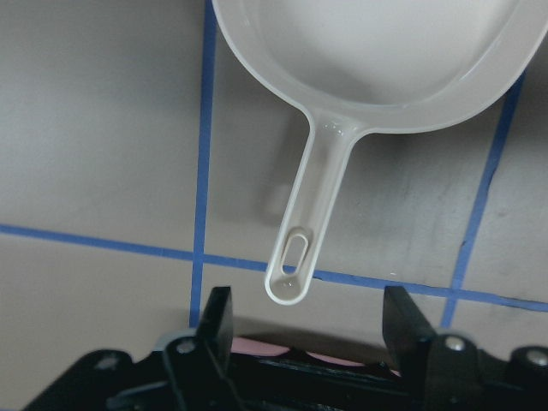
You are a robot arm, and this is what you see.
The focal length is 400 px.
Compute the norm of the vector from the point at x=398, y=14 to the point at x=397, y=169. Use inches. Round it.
Around 5 inches
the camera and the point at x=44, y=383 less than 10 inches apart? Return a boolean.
False
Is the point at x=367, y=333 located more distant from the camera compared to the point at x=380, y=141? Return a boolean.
True
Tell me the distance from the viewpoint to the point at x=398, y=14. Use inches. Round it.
Around 12 inches
